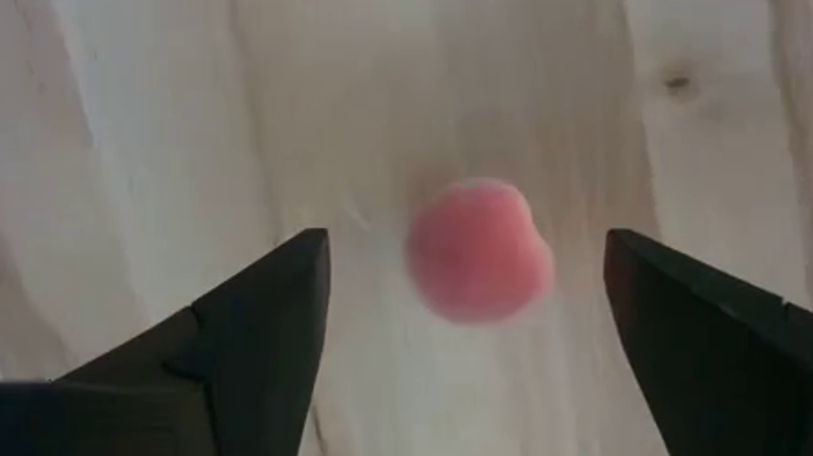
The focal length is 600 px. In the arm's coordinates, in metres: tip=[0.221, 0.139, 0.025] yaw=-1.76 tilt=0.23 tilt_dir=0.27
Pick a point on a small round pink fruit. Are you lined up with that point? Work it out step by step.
Small round pink fruit: at (480, 250)
Going straight down, the gripper lands at: (485, 214)
Error right in the image ≈ -0.001 m
Error up in the image ≈ -0.007 m
Image right, in the arm's axes = (cos(yaw), sin(yaw)) = (cos(-1.76), sin(-1.76)) = (-0.188, -0.982)
Image up, in the arm's axes = (-sin(yaw), cos(yaw)) = (0.982, -0.188)
Move = error right × image right + error up × image up = -0.001 × (-0.188, -0.982) + (-0.007) × (0.982, -0.188) = (-0.007, 0.002) m
Target = tip + move = (0.221, 0.139) + (-0.007, 0.002) = (0.214, 0.141) m
Length of the move = √((-0.007)² + 0.002²) = 0.007 m
Lined up (within 0.02 m)? 0.007 < 0.02, so yes
